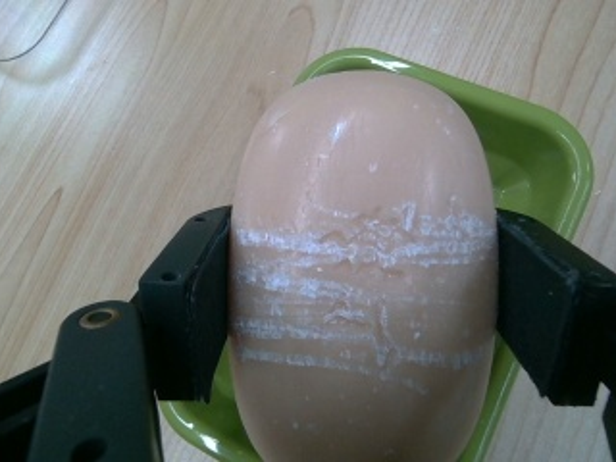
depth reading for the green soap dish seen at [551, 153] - 0.116 m
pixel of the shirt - no shirt in view
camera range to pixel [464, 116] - 0.084 m
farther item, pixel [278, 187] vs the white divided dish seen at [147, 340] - not in the image
